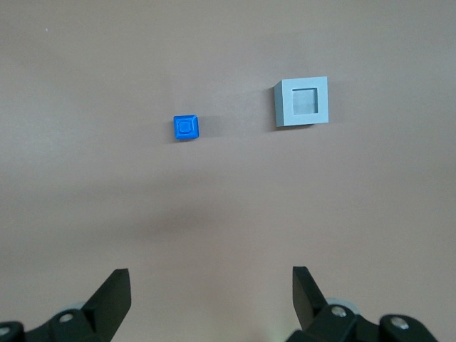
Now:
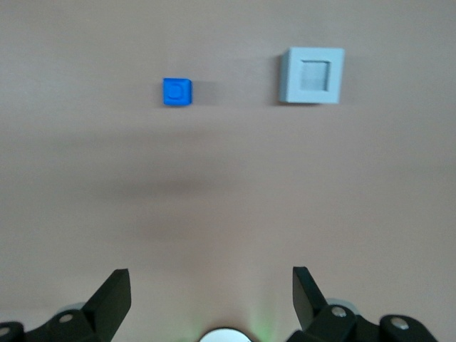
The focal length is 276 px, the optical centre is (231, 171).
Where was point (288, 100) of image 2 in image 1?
[284, 124]
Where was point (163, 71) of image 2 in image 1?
[172, 111]
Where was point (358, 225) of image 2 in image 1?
[364, 233]
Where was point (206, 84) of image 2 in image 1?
[211, 118]
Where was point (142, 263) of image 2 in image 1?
[163, 292]
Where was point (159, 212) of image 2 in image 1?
[177, 240]
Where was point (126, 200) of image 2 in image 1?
[145, 231]
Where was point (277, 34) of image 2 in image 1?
[268, 70]
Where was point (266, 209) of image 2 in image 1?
[276, 226]
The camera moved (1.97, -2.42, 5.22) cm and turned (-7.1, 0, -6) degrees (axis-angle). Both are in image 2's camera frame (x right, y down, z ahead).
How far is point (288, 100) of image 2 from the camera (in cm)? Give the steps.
In image 1: (284, 124)
Lens distortion: small
Corrected for the turn = (284, 124) rotated by (7.1, 0, 6) degrees = (292, 94)
Shift in y = 94 - 100 = -6 px, too small to triangulate
Estimated depth ~ 48.5 cm
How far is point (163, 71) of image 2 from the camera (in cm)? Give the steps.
In image 1: (172, 111)
Lens distortion: small
Corrected for the turn = (172, 111) rotated by (7.1, 0, 6) degrees = (178, 68)
Shift in x = 178 - 163 = 15 px
Pixels from centre = 178 - 231 = -53 px
Depth = (focal length * move right - pixels from centre * move ahead) / shift = (276 * 1.97 - (-53) * 5.22) / 15 = (543.72 - (-276.66)) / 15 = 820.38 / 15 = 54.7 cm
